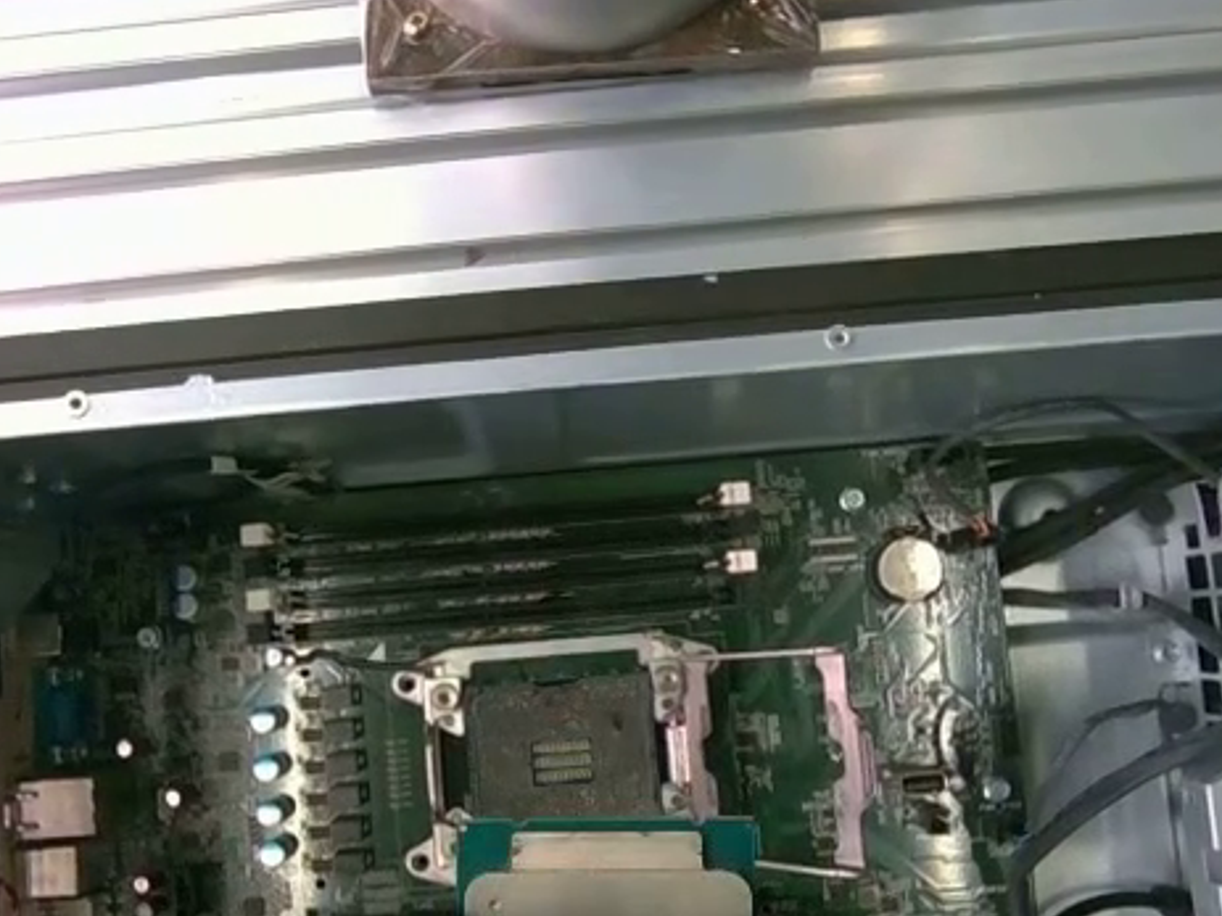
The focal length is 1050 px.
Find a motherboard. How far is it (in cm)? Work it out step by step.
Location: (289, 685)
Edge pixels: (10, 773), (1012, 754)
Apparent size = √((1012 - 10)² + (773 - 754)²) = 1002 px
True size ≈ 30.4 cm
Distance from the camera = focal length × true size / apparent size = 1050 × 30.4 / 1002 = 31.9 cm
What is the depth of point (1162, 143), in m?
0.36
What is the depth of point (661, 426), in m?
0.28
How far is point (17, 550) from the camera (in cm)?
27.3
